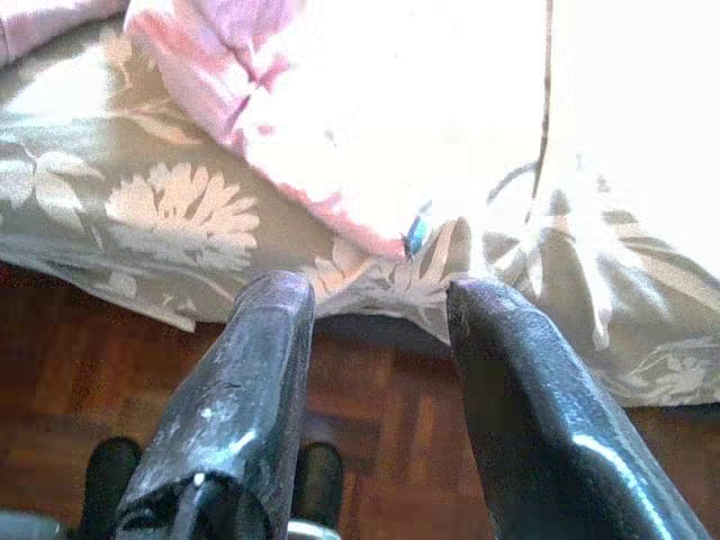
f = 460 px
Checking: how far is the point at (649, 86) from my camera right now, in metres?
0.320
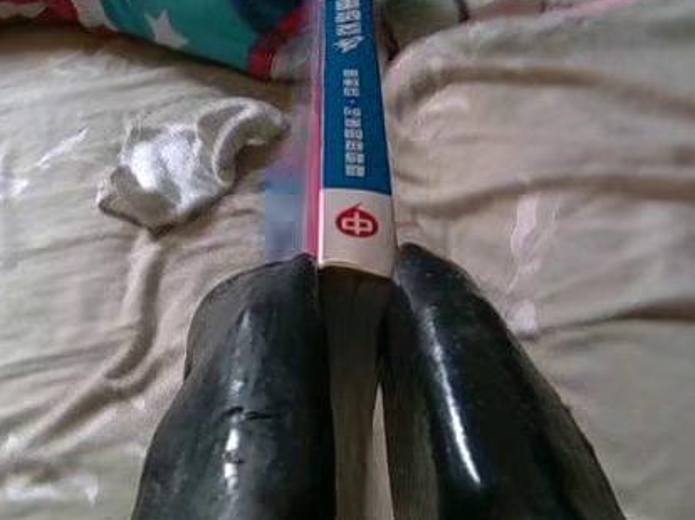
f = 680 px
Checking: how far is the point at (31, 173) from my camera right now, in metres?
0.715
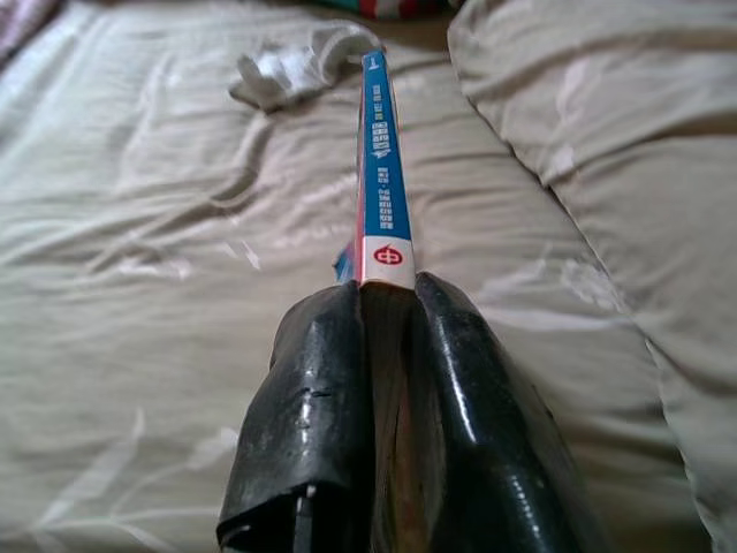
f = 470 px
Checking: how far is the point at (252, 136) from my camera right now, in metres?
0.524
